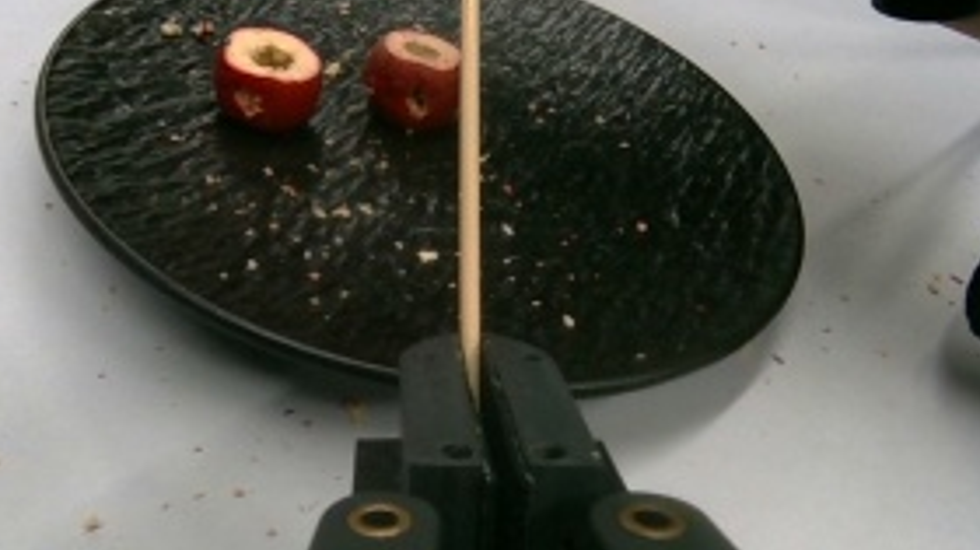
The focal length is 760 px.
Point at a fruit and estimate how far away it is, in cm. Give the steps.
Position in the image: (271, 78)
Opposite edges: (215, 80), (320, 80)
Size in the image = 320 - 215 = 105 px
Physical size ≈ 2.8 cm
Distance from the camera = focal length · physical size / size in the image = 760 · 2.8 / 105 = 20.3 cm
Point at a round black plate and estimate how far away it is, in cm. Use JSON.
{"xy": [292, 229], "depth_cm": 18.4}
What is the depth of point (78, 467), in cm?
14.6
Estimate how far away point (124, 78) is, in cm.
20.5
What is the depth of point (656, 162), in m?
0.232
